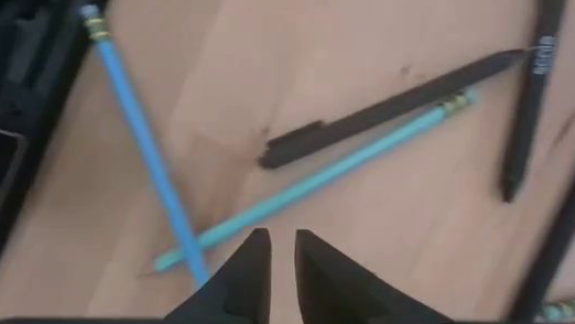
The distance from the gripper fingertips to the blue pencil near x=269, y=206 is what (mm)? approximately 65 millimetres
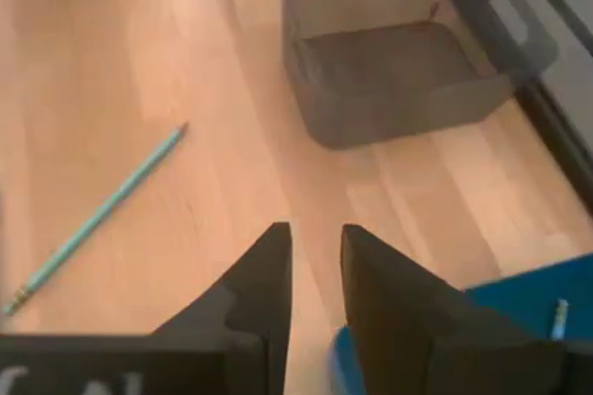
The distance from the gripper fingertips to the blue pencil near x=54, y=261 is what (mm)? approximately 269 millimetres
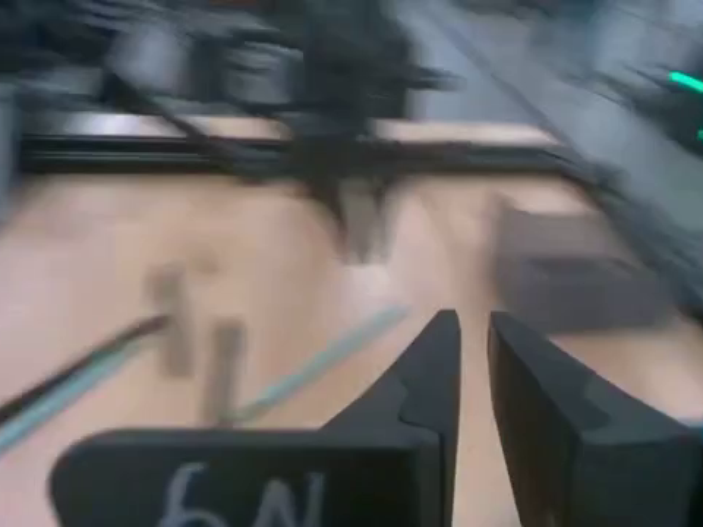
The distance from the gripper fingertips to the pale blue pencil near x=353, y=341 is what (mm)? approximately 330 millimetres
